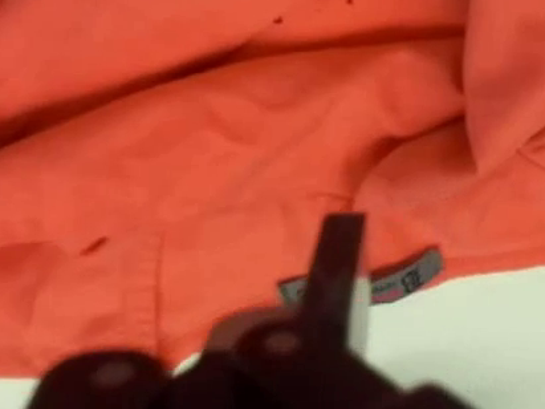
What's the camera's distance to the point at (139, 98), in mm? 320 millimeters
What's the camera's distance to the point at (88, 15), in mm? 298 millimeters
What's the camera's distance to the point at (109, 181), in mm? 324 millimeters
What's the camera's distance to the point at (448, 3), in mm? 314 millimeters
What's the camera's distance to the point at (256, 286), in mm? 402 millimeters
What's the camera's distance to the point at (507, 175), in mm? 355 millimeters
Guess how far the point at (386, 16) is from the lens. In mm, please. 320 millimeters
